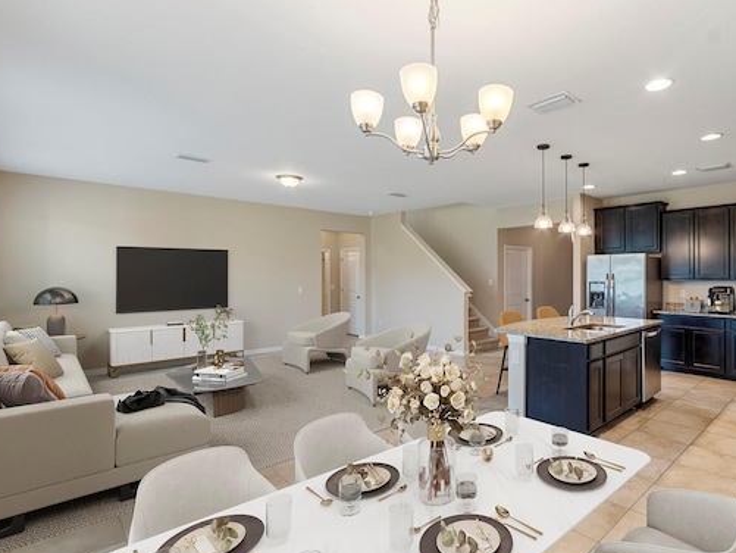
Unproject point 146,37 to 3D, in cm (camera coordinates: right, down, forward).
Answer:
(-124, -134, 228)

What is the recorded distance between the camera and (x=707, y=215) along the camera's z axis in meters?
5.67

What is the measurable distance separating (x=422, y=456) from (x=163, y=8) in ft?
7.84

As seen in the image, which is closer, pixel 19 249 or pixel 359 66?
pixel 359 66

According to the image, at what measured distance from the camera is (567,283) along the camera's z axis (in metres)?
9.37

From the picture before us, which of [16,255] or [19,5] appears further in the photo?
[16,255]

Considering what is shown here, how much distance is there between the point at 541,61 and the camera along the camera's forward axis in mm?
2421

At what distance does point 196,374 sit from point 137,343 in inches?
85.3

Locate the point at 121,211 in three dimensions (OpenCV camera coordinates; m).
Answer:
(-3.71, -0.99, 6.22)

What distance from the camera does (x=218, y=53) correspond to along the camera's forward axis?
8.00 ft

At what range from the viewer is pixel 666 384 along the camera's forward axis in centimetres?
532

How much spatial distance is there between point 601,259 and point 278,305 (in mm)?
5641

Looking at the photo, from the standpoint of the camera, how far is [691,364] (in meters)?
5.70

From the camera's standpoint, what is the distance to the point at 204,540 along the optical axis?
1253mm

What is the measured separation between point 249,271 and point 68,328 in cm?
273

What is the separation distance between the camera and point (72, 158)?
15.5 feet

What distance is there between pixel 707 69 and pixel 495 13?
5.26 feet

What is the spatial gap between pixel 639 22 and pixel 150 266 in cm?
664

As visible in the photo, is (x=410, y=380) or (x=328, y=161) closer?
(x=410, y=380)

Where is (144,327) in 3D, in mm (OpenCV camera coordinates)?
(-3332, 748, 6211)

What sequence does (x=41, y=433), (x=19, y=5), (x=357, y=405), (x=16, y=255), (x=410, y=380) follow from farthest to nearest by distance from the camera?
(x=16, y=255) → (x=357, y=405) → (x=41, y=433) → (x=19, y=5) → (x=410, y=380)

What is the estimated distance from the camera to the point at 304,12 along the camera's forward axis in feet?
6.65

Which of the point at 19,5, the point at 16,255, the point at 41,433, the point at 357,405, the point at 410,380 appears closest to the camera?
the point at 410,380
